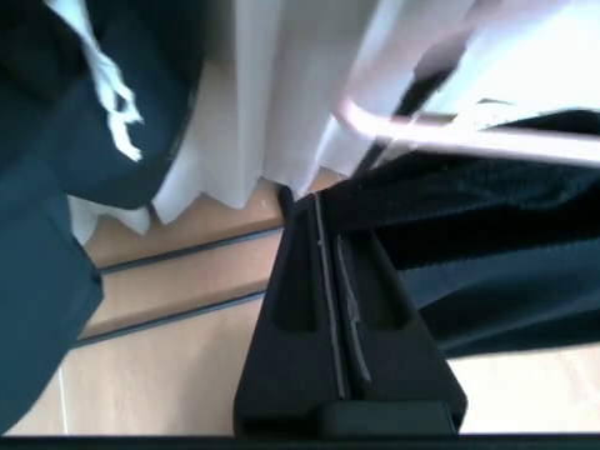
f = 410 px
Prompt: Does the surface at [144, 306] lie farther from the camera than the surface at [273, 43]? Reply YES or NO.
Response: YES.

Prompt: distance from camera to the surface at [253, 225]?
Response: ~118.3 cm.

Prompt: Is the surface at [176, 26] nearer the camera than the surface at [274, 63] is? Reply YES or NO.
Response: YES.

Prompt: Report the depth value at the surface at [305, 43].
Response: ~64.9 cm.

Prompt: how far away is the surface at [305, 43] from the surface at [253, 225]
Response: ~62.4 cm.

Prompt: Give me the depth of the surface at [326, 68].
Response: ~68.9 cm.

